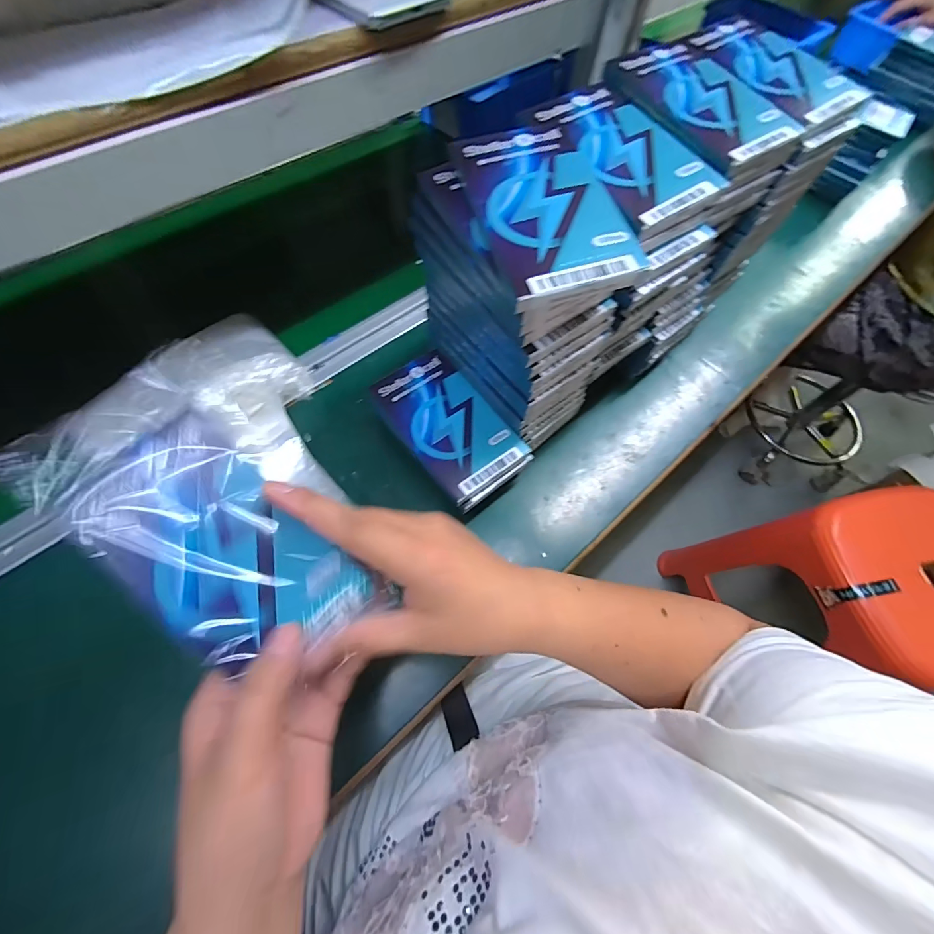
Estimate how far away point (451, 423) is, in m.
0.349
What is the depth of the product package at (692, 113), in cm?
30.4
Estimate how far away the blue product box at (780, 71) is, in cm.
32.3
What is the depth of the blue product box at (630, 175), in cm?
28.7
